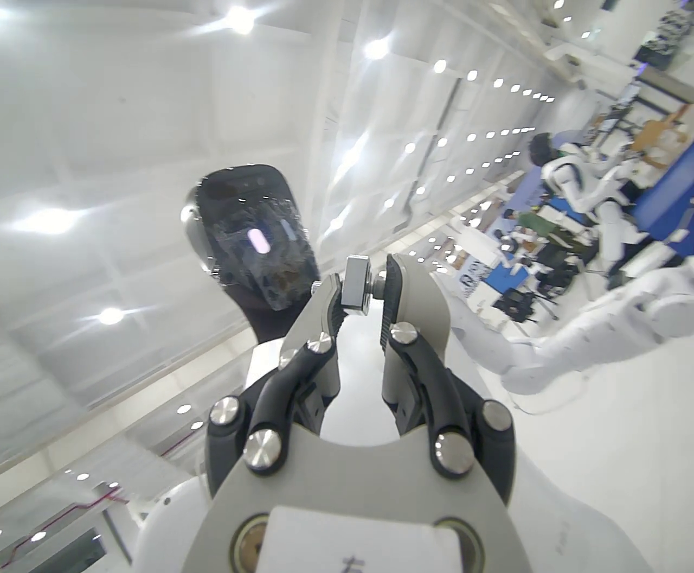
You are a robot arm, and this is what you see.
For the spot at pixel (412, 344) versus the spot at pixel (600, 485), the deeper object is the spot at pixel (600, 485).
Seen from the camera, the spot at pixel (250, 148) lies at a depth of 296 centimetres.
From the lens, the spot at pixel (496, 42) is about 425 centimetres away.
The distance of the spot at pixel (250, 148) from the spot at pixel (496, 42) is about 463 centimetres.
